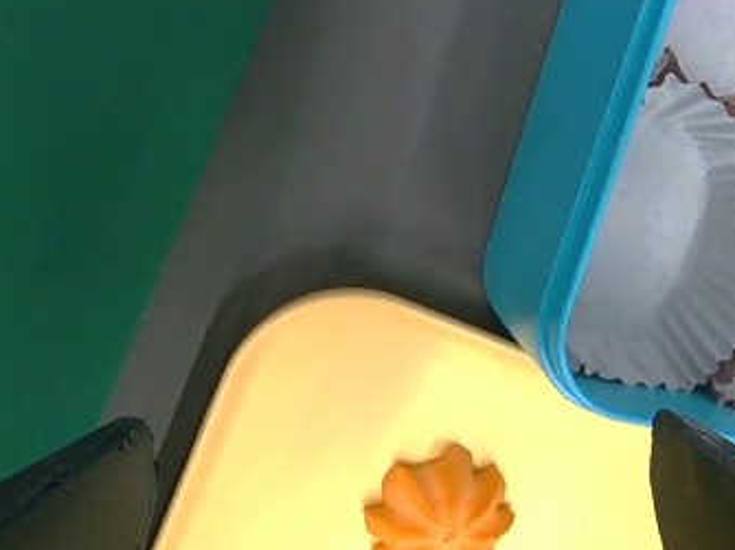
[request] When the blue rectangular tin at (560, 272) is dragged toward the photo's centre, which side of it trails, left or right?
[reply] right
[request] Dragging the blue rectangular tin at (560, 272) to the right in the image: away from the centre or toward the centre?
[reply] away from the centre
